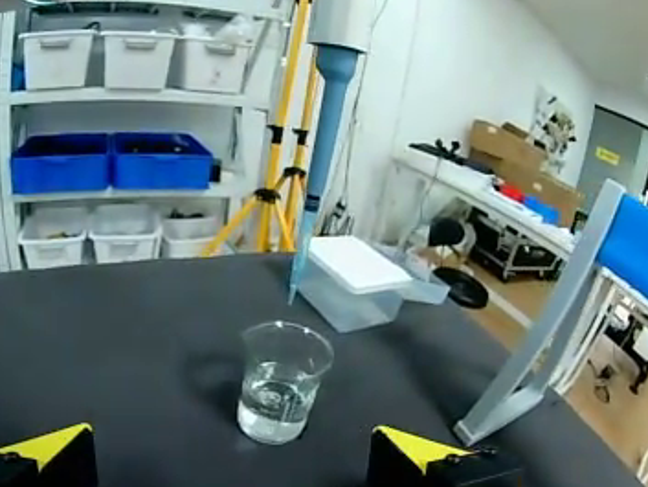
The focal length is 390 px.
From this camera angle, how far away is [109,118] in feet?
5.753

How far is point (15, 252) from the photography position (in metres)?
1.281

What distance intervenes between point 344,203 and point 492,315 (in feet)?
4.212

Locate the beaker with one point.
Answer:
(281,381)

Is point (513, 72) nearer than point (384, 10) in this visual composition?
No

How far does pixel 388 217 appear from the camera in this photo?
298.7 cm

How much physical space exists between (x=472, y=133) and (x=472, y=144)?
9.6 centimetres

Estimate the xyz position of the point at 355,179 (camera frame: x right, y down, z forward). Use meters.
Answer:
(0.232, -0.459, 2.755)

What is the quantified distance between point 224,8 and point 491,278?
2.732 m

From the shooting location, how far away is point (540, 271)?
11.081ft

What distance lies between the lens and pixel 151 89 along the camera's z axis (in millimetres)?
1326

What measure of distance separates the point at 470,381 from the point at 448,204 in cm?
302.8

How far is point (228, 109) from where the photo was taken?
6.761 feet

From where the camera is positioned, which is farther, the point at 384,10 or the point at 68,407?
the point at 384,10

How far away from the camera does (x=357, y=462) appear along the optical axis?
0.928 feet

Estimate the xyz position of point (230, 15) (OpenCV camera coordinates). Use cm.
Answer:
(-36.9, -108.6, 156.5)

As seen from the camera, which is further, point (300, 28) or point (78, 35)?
point (300, 28)

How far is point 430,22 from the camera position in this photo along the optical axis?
256.2 cm
